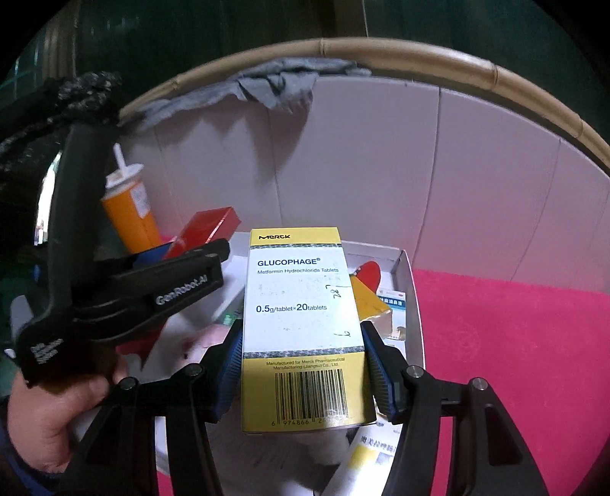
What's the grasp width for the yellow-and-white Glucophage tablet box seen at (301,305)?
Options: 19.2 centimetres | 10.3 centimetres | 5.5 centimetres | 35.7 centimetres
5.5 centimetres
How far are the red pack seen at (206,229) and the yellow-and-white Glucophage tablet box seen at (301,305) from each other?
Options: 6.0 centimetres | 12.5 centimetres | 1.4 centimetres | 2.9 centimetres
12.5 centimetres
